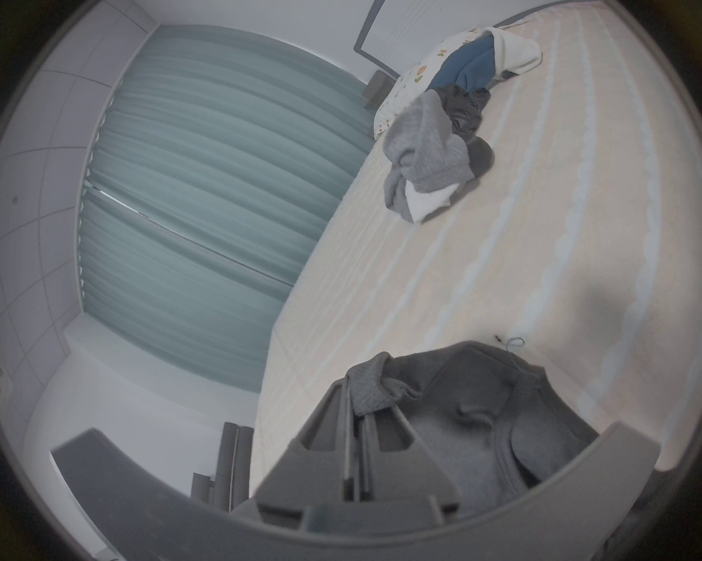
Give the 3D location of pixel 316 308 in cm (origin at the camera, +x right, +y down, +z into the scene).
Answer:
(-11.2, 9.3, 61.1)

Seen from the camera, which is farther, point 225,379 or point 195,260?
point 225,379

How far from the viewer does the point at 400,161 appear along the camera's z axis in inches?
10.88

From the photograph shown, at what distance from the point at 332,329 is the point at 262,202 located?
4.101 feet

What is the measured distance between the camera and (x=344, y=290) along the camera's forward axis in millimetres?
470

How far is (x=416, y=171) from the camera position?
0.23 meters

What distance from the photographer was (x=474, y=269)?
7.24 inches

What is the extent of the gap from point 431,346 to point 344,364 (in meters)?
0.18

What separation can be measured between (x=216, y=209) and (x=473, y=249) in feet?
5.28

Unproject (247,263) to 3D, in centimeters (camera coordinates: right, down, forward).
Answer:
(-83.3, -14.1, 141.7)

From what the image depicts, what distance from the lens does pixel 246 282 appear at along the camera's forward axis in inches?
58.26

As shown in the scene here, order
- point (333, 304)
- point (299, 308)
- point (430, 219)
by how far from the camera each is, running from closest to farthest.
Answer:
point (430, 219) < point (333, 304) < point (299, 308)

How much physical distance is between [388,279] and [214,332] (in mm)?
1934

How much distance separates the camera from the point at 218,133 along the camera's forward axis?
973 mm

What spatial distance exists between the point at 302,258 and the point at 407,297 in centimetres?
134.7

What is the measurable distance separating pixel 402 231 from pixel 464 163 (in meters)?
0.17

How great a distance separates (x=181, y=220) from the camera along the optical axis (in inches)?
44.81

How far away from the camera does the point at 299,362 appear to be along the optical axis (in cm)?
54.5

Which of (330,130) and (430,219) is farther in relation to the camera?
(330,130)

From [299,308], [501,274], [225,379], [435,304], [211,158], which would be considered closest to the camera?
[501,274]

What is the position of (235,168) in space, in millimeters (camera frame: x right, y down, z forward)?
(-833, -814, 1117)

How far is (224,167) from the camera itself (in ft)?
3.58

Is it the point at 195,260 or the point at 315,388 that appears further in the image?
the point at 195,260
